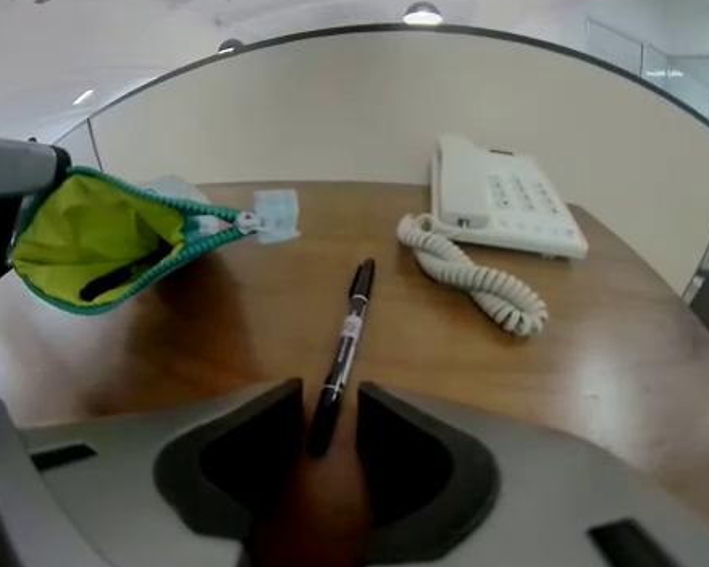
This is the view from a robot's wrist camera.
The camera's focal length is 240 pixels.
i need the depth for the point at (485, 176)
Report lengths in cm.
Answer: 25.2
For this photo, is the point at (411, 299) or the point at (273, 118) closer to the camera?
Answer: point at (411, 299)
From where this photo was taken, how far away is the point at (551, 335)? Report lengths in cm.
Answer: 14.2
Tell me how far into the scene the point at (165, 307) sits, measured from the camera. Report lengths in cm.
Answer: 16.2
